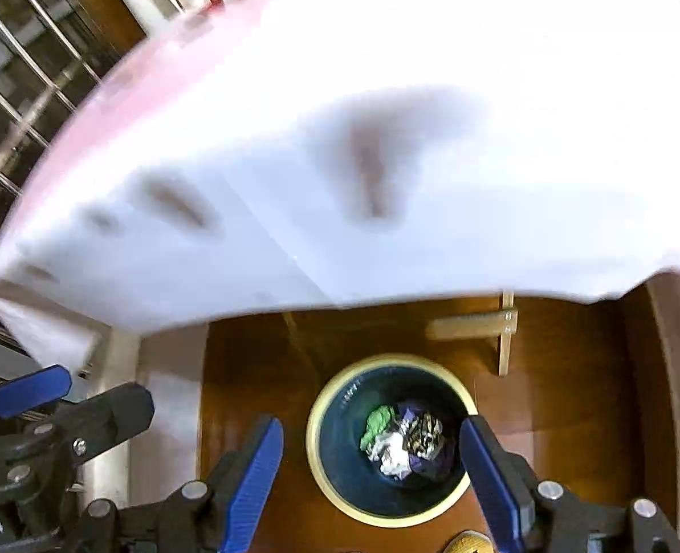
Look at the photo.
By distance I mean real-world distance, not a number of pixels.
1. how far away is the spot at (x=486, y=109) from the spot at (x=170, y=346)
Approximately 72.1cm.
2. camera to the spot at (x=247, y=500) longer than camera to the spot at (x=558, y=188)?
No.
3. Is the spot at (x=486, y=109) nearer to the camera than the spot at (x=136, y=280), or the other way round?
The spot at (x=486, y=109).
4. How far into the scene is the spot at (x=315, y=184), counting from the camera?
Approximately 12.1cm.
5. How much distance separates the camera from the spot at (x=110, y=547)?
Approximately 4.7cm.
